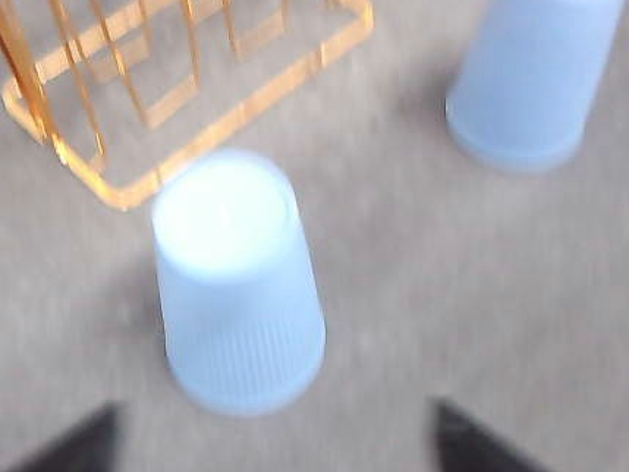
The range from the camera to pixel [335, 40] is 47.5cm.
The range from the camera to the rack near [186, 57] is 46.4cm.
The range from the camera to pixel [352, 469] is 31.5cm.
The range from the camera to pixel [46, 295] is 36.2cm.
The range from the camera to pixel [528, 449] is 32.1cm.
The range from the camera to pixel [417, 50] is 47.2cm.
